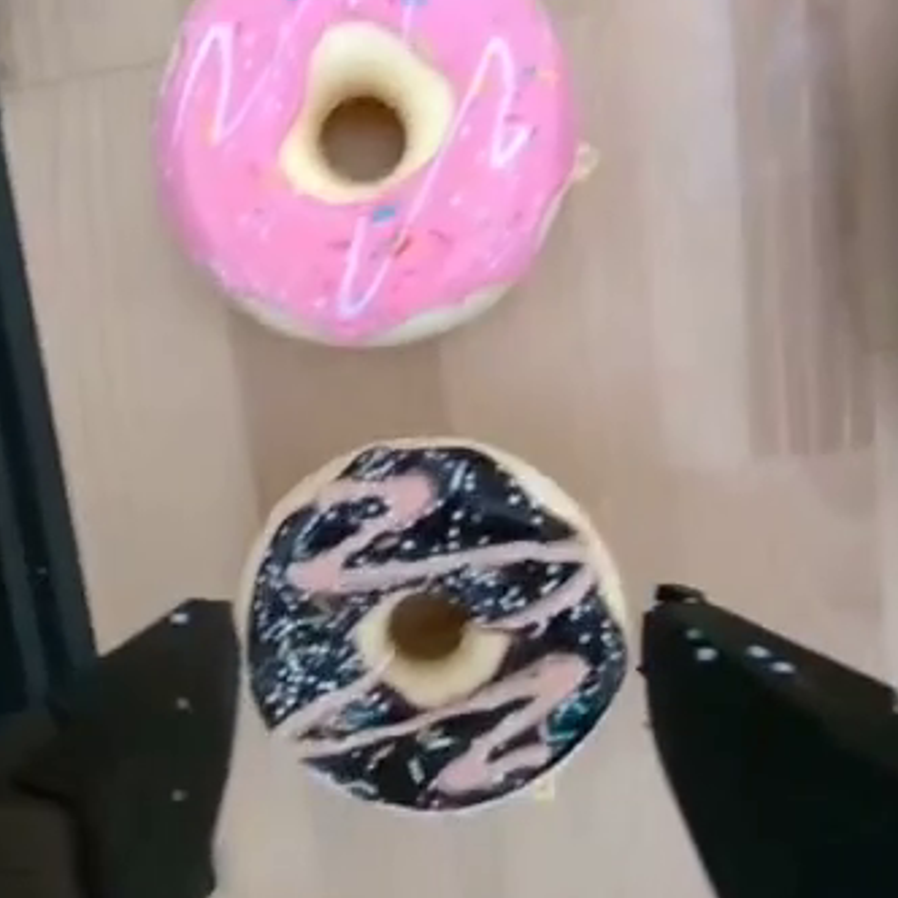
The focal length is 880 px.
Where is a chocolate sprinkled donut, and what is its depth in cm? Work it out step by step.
Location: (431, 580)
Edges: (438, 439), (438, 812)
Apparent size = 812 - 439 = 373 px
True size ~ 7.9 cm
Distance = focal length * true size / apparent size = 880 * 7.9 / 373 = 18.6 cm
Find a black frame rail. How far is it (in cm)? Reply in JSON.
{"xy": [1, 385], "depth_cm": 20.6}
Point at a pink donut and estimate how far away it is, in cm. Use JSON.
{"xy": [366, 142], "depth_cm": 17.2}
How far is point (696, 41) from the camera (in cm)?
18.4
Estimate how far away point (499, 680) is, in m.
0.18
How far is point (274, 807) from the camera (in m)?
0.22
